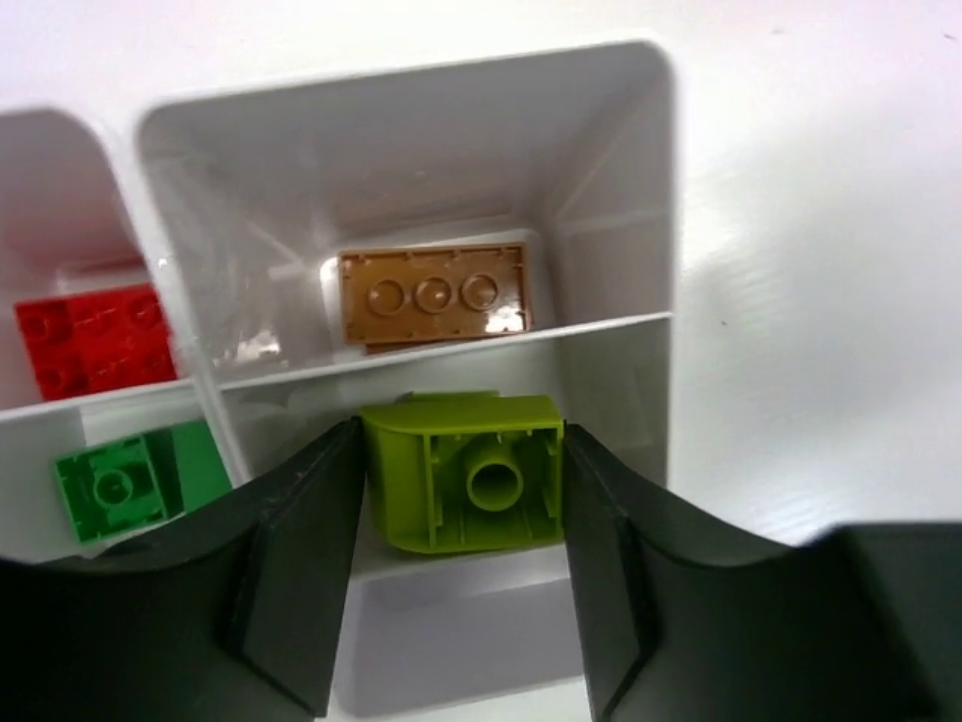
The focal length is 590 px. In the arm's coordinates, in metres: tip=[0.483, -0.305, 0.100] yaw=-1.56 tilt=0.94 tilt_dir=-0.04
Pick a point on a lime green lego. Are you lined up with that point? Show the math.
Lime green lego: at (462, 465)
Spot straight below the gripper: (460, 435)
Error right in the picture ≈ 0.000 m
Error up in the picture ≈ -0.006 m
Picture right, in the arm's axes = (cos(yaw), sin(yaw)) = (cos(-1.56), sin(-1.56)) = (0.011, -1.000)
Picture up, in the arm's axes = (-sin(yaw), cos(yaw)) = (1.000, 0.011)
Move = error right × picture right + error up × picture up = 0.000 × (0.011, -1.000) + (-0.006) × (1.000, 0.011) = (-0.006, 0.000) m
New position = tip + move = (0.483, -0.305) + (-0.006, 0.000) = (0.477, -0.305) m
Length of the move = √((-0.006)² + 0.000²) = 0.006 m
Lined up (within 0.02 m)? 0.006 < 0.02, so yes
